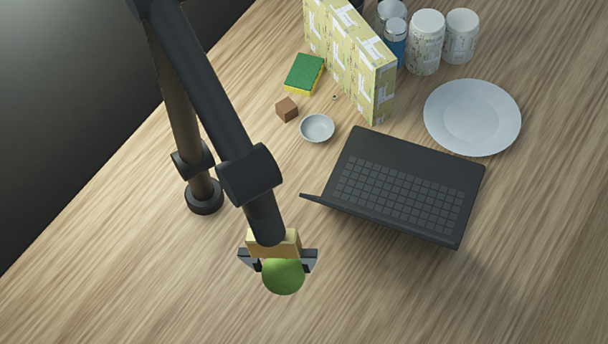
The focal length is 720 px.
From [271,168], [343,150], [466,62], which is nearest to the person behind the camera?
[271,168]

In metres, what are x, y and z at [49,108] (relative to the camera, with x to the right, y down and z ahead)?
(-0.543, -0.135, 1.539)

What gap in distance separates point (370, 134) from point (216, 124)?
745 mm

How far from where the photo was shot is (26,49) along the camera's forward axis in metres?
1.404

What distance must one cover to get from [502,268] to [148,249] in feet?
2.403

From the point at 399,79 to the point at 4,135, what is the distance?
890mm

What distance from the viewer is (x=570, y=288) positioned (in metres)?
2.388

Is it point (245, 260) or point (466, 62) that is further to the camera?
point (466, 62)

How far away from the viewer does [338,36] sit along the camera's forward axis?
1.589 metres

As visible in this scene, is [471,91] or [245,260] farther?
[471,91]

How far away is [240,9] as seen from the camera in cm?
204.2

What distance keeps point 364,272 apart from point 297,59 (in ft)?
1.846

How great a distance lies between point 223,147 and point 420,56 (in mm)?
854

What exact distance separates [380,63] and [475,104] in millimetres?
310

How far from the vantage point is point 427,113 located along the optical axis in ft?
5.439

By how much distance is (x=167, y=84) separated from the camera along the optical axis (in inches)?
44.96

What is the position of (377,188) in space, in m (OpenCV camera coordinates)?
(0.159, 0.036, 1.560)

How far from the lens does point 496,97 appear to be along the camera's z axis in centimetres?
167.8

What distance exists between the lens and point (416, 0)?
1.867 metres

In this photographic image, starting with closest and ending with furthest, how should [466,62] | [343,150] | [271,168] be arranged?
[271,168]
[343,150]
[466,62]

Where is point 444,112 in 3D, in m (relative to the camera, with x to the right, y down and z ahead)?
(0.326, -0.137, 1.670)

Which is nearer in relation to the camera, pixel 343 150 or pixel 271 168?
pixel 271 168

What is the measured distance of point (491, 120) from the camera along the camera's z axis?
5.422 ft
